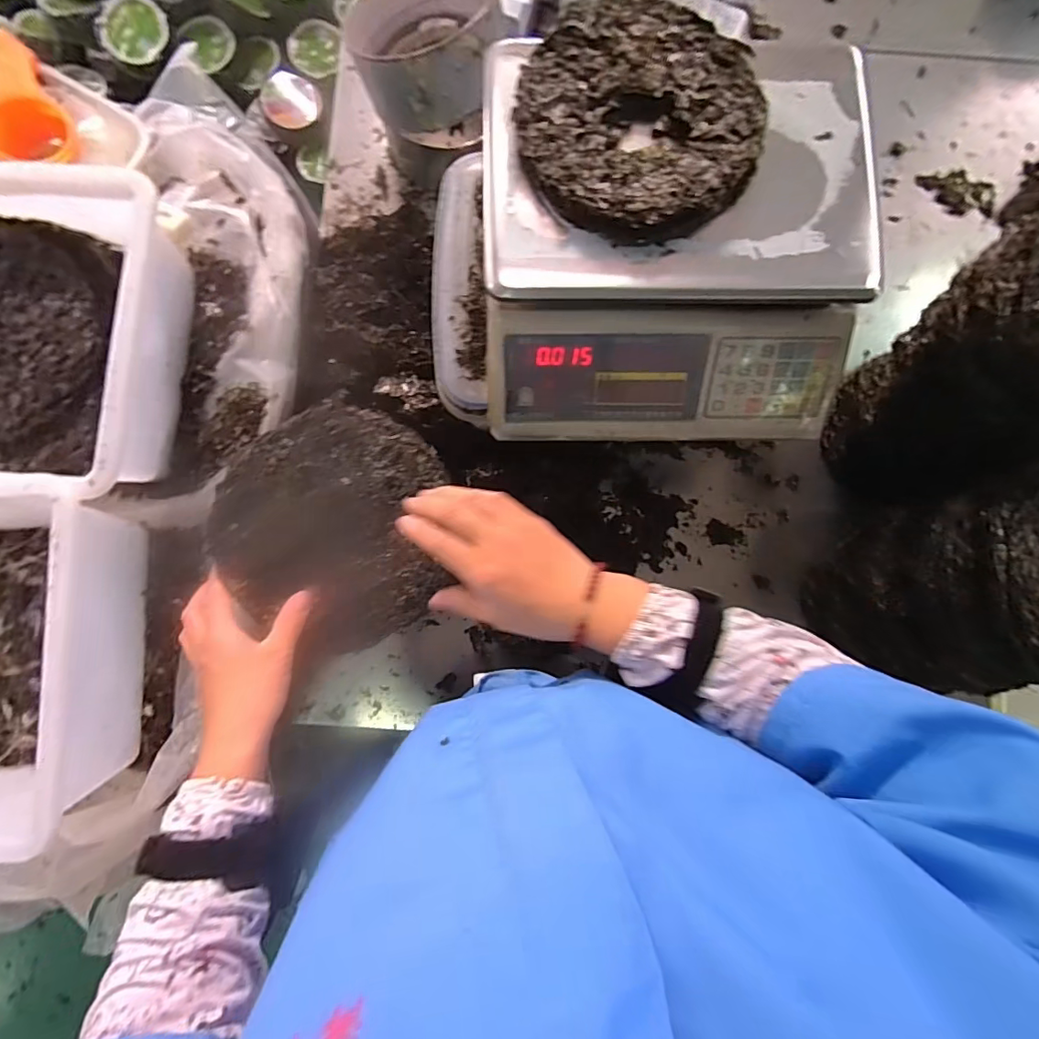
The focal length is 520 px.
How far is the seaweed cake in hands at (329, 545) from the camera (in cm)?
43.1
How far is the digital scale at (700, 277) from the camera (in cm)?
47.1
